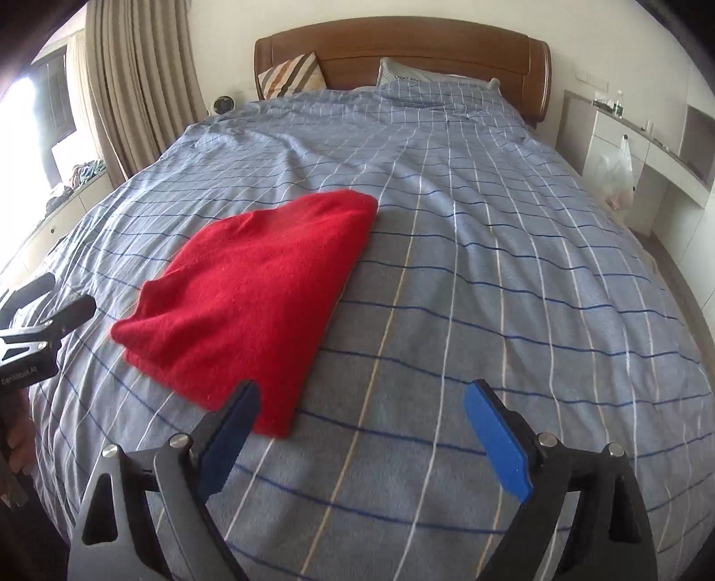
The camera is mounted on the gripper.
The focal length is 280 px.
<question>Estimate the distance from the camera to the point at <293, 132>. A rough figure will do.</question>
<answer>About 66 cm</answer>
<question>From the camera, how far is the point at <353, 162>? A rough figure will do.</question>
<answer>About 44 cm</answer>
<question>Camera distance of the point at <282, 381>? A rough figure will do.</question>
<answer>About 15 cm</answer>
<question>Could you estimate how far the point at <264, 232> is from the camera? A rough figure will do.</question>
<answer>About 27 cm</answer>
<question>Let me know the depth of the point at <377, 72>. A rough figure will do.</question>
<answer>About 108 cm</answer>
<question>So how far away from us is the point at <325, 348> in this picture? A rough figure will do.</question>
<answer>About 19 cm</answer>
